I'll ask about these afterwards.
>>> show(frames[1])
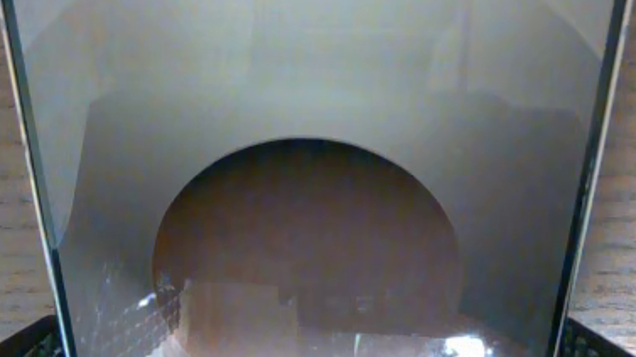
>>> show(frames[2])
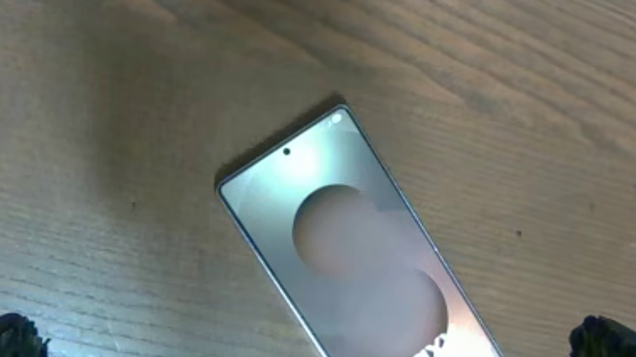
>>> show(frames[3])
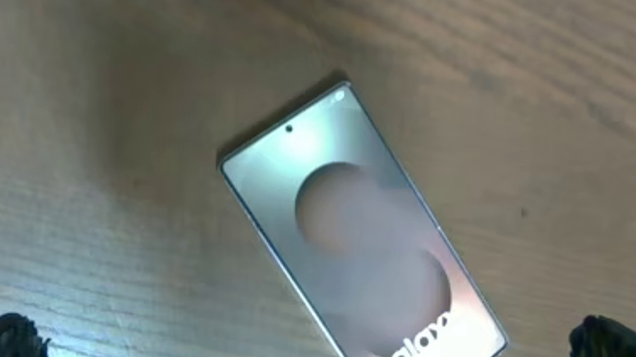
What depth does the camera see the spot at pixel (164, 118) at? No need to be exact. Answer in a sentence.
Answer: The image puts the spot at pixel (164, 118) at a depth of 25 centimeters.
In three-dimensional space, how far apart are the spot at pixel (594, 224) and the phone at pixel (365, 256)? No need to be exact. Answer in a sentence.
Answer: The phone at pixel (365, 256) lies at a distance from the spot at pixel (594, 224) of about 15 centimeters.
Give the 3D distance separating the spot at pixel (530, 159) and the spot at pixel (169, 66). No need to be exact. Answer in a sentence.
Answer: The spot at pixel (169, 66) lies at a distance from the spot at pixel (530, 159) of about 20 centimeters.
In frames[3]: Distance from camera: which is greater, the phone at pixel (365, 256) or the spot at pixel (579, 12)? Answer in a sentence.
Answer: Between the phone at pixel (365, 256) and the spot at pixel (579, 12), the one lying at greater depth is the spot at pixel (579, 12).
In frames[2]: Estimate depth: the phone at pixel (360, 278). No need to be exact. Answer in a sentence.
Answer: The depth at the phone at pixel (360, 278) is 27 centimeters.
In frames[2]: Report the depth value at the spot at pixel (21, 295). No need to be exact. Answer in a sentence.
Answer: From the lens, the spot at pixel (21, 295) is about 23 centimeters away.
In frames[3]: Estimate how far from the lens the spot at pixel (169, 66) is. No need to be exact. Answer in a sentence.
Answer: The depth at the spot at pixel (169, 66) is 25 centimeters.
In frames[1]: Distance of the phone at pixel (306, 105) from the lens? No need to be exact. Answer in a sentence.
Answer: The camera is separated from the phone at pixel (306, 105) by 8 centimeters.
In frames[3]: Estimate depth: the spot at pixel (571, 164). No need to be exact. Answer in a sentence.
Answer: The z-distance from the camera to the spot at pixel (571, 164) is 32 centimeters.
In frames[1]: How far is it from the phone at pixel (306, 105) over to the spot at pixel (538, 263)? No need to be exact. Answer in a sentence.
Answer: Measured in 3D, the distance from the phone at pixel (306, 105) to the spot at pixel (538, 263) is 4 centimeters.
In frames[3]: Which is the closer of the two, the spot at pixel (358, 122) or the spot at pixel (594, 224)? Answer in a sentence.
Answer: Of the two, the spot at pixel (358, 122) and the spot at pixel (594, 224), the one nearest the camera is the spot at pixel (358, 122).
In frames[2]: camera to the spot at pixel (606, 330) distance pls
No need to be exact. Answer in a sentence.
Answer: From the lens, the spot at pixel (606, 330) is about 9 centimeters away.
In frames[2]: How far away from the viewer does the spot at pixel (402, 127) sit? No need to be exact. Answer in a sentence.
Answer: The distance from the camera to the spot at pixel (402, 127) is 29 centimeters.
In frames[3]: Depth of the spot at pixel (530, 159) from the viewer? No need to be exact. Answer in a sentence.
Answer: From where the picture was taken, the spot at pixel (530, 159) is about 31 centimeters away.
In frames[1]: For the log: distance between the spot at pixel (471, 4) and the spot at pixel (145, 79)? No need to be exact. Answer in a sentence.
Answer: The Euclidean distance from the spot at pixel (471, 4) to the spot at pixel (145, 79) measures 4 centimeters.
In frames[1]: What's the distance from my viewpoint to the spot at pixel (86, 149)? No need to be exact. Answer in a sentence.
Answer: The spot at pixel (86, 149) appears at a camera distance of 8 centimeters.
